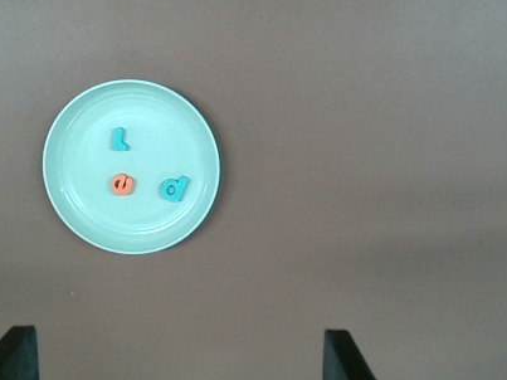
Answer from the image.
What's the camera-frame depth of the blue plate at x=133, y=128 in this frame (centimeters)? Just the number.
56.0
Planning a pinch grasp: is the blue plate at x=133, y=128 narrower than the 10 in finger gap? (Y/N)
Y
